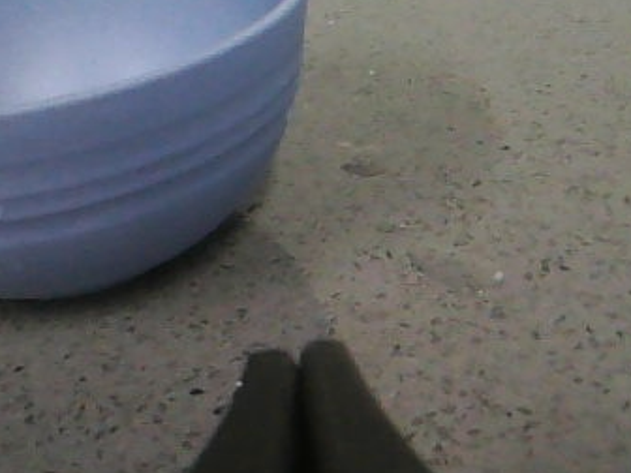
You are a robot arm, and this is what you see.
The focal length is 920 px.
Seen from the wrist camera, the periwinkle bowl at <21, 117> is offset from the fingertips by 5.3 cm left.
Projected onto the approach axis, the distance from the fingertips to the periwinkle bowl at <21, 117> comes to 7.1 cm.
